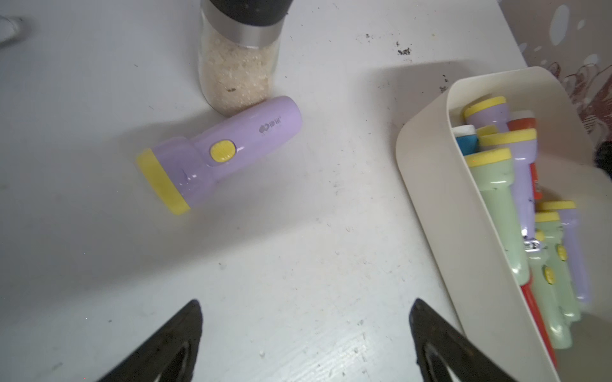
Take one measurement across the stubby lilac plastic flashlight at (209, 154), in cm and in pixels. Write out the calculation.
Physical size ≈ 11.7 cm
Opposite edges: (153, 188), (295, 104)
Size in pixels = √((295 − 153)² + (188 − 104)²) = 165 px
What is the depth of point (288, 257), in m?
0.189
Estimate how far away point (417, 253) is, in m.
0.238
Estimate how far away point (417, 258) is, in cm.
23.7
